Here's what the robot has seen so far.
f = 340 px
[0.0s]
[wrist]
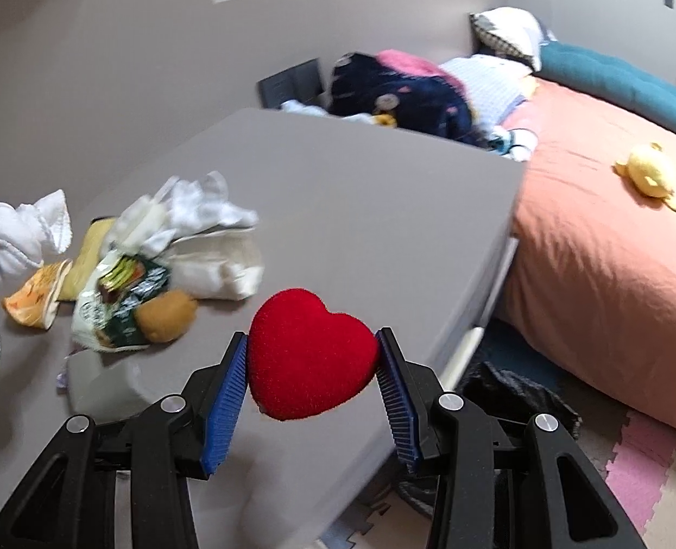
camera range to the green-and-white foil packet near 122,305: 8.7 inches
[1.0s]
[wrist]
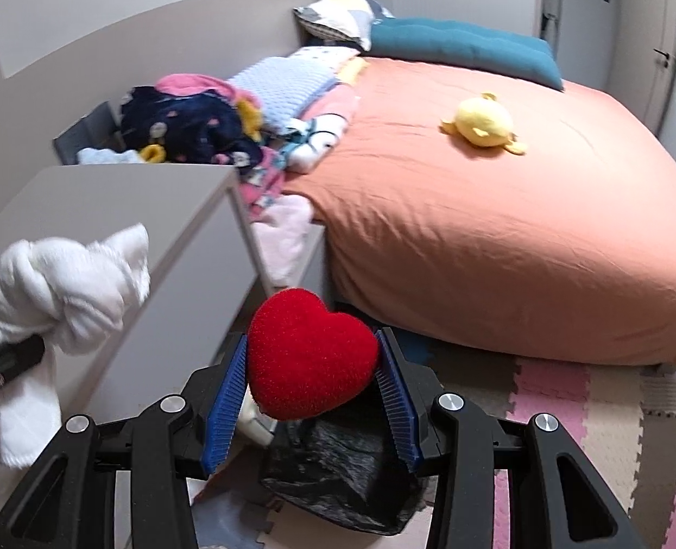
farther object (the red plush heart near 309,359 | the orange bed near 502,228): The orange bed
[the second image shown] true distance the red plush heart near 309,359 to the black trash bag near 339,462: 31.8 inches
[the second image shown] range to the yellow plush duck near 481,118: 31.9 inches
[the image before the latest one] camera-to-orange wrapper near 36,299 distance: 9.9 inches
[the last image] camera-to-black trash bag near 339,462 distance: 30.3 inches
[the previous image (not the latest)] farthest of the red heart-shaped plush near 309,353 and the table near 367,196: The table
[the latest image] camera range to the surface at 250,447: 32.5 inches
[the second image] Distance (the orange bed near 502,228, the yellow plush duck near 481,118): 14.2 inches
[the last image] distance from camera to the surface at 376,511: 23.8 inches
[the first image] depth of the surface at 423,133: 20.9 inches
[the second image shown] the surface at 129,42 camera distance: 21.6 inches
